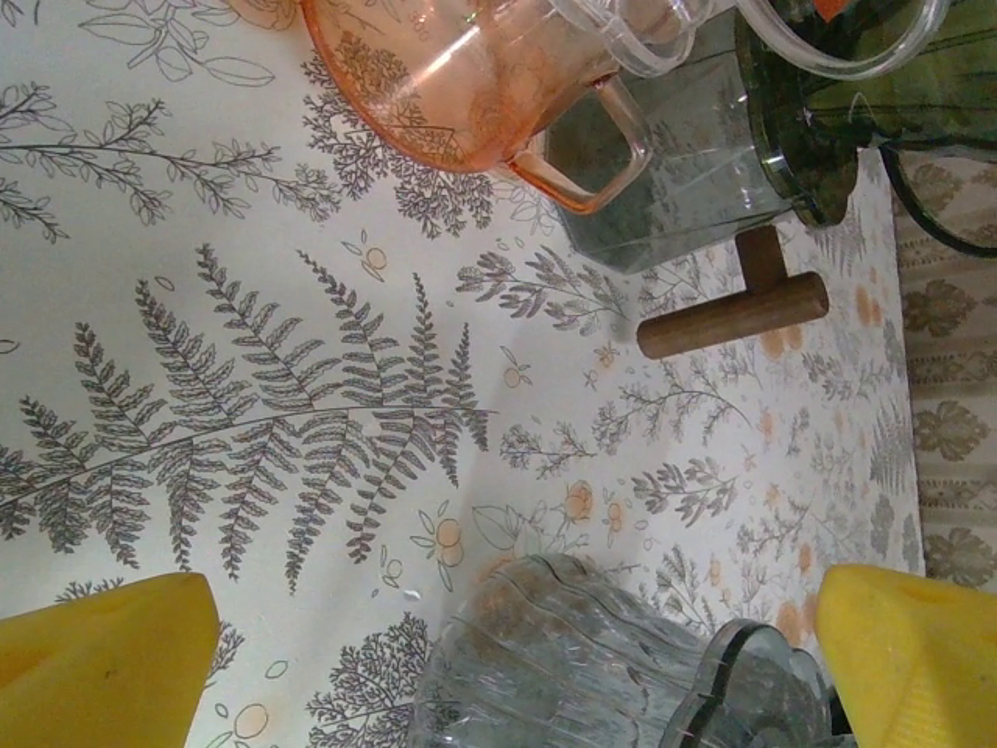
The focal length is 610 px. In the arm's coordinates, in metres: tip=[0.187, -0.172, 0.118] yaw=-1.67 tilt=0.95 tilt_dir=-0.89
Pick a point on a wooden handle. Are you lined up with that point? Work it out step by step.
Wooden handle: at (781, 299)
Spot straight below the gripper: (247, 543)
Error right in the picture: about 0.171 m
Error up in the picture: about 0.083 m
Picture right, in the arm's axes = (cos(yaw), sin(yaw)) = (cos(-1.67), sin(-1.67)) = (-0.099, -0.995)
Picture up, in the arm's axes = (-sin(yaw), cos(yaw)) = (0.995, -0.099)
Move = error right * picture right + error up * picture up = 0.171 * (-0.099, -0.995) + 0.083 * (0.995, -0.099) = (0.066, -0.178) m
New position = tip + move = (0.187, -0.172) + (0.066, -0.178) = (0.253, -0.350) m
Length of the move = sqrt(0.066^2 + (-0.178)^2) = 0.190 m
Lined up (within 0.02 m)? 0.190 >= 0.02, so no
